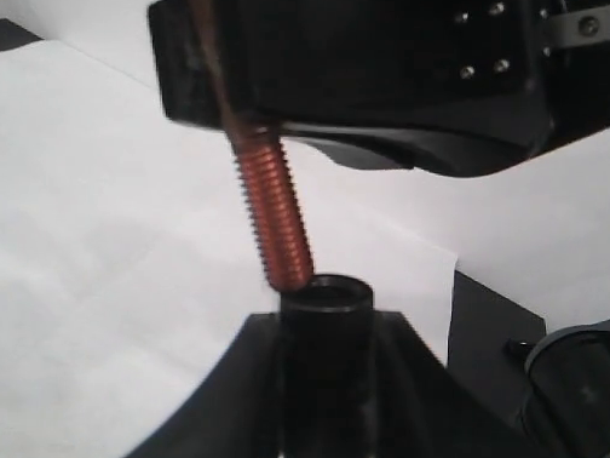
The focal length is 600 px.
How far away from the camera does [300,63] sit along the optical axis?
0.335ft

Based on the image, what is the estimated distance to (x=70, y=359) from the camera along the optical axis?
16.15 inches

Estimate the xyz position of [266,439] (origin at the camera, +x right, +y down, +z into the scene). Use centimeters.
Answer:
(-0.6, 3.3, 9.6)

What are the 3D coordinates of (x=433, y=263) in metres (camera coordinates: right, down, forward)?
(0.147, 0.039, 0.684)

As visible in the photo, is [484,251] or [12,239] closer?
[12,239]

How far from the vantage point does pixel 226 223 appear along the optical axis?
0.602 meters

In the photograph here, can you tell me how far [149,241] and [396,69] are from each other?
45.3 centimetres

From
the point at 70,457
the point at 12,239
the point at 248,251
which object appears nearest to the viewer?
the point at 70,457

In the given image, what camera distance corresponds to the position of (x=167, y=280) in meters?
0.506

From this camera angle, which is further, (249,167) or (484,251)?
(484,251)

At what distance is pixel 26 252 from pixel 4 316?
0.067 m

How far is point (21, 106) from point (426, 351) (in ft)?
2.032

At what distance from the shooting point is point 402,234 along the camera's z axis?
2.318 feet

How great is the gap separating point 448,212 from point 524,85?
0.571 m

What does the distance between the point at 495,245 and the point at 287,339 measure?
610mm

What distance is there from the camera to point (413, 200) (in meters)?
0.681

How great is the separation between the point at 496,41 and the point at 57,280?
0.416 metres

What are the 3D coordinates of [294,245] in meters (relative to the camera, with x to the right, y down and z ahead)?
(-0.002, 0.003, 0.108)

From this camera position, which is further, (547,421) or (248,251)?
(248,251)

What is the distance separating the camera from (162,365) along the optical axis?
437mm

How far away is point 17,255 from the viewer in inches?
18.12

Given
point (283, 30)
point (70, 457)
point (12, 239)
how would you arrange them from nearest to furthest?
point (283, 30) < point (70, 457) < point (12, 239)

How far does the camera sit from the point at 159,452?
0.242 ft
